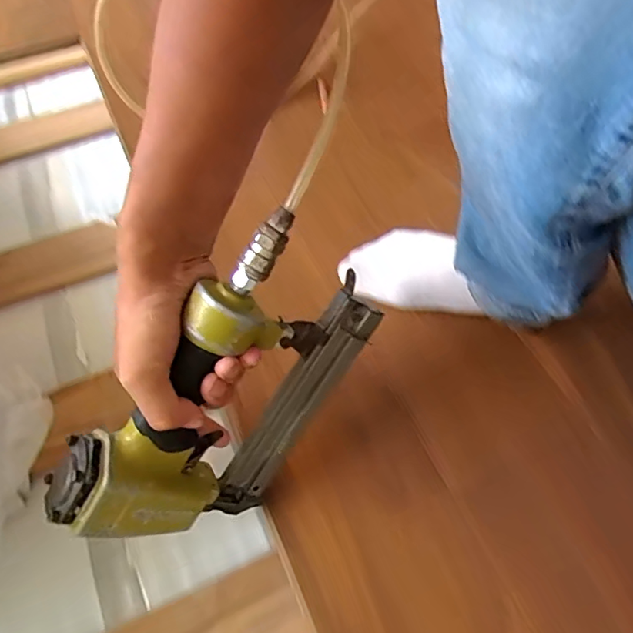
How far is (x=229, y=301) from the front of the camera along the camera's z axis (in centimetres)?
35.1

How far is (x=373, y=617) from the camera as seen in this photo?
0.429 metres

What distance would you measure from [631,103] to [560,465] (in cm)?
34.7

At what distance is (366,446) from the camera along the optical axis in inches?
19.21

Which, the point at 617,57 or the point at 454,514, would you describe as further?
the point at 454,514

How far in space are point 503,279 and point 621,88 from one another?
0.272m

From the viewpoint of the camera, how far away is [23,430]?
411 mm

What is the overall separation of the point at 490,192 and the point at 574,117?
0.112 metres

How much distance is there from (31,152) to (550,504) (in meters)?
0.769

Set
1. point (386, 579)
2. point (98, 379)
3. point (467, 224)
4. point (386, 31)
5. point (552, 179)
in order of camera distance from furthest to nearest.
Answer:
point (386, 31) > point (98, 379) > point (467, 224) > point (386, 579) > point (552, 179)

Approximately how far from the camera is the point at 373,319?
41.0cm

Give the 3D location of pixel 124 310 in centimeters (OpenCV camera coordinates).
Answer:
(-12.2, -0.4, 34.0)

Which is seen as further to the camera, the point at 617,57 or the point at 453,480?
the point at 453,480

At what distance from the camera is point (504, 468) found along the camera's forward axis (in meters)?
0.471

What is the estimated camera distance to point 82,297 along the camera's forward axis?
0.615 meters

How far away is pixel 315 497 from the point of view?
476 millimetres

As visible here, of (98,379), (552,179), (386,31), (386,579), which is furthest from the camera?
(386,31)

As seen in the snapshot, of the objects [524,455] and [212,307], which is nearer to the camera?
[212,307]

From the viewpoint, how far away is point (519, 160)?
288 mm

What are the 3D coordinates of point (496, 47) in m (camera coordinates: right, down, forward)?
(0.082, -0.123, 0.244)

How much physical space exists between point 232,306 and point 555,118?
0.701 feet

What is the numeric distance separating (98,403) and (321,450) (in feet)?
0.759

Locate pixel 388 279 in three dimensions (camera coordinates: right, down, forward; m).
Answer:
(0.075, -0.039, 0.558)
